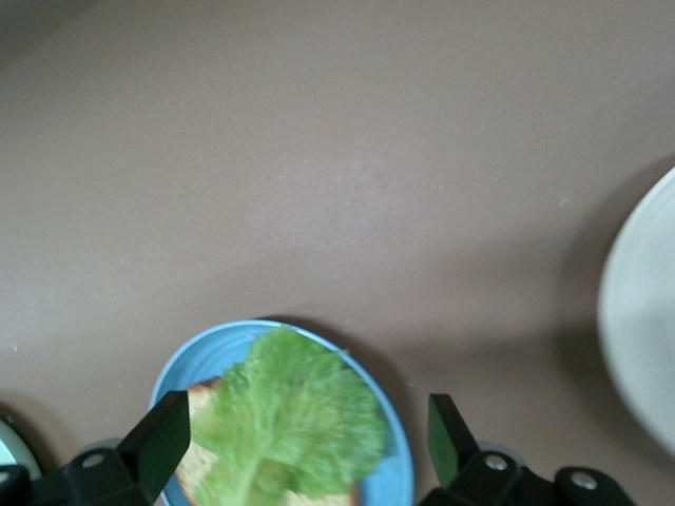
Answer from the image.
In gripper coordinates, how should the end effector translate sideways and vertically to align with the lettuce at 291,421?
left: 1.9 centimetres / down: 5.4 centimetres

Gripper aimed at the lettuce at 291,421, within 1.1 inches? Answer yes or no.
no

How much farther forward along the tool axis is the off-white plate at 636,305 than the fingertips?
about 4.9 centimetres

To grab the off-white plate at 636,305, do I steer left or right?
right

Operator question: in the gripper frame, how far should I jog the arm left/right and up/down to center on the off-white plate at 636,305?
right: 16.6 centimetres / up: 2.8 centimetres

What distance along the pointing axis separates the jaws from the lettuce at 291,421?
about 8.4 centimetres

